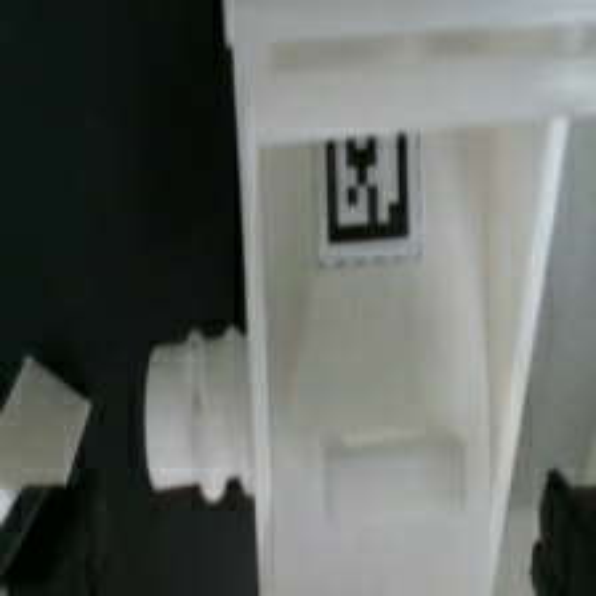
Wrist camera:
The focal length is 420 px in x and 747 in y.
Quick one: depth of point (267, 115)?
I'd say 6.6cm.
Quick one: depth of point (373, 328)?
I'd say 10.0cm.
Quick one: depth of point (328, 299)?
I'd say 9.9cm.
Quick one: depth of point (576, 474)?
I'd say 16.5cm.
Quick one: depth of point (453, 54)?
I'd say 6.9cm.
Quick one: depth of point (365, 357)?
I'd say 10.0cm.
